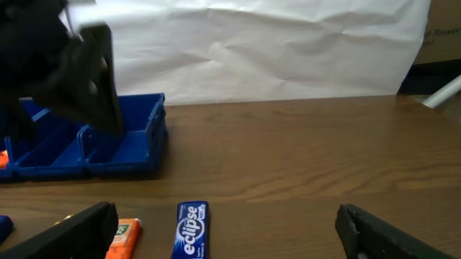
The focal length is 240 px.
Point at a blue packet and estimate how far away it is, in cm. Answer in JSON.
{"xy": [192, 226], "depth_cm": 26.5}
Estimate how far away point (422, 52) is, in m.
0.70
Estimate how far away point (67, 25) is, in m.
0.50
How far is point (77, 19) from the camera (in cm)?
49.4
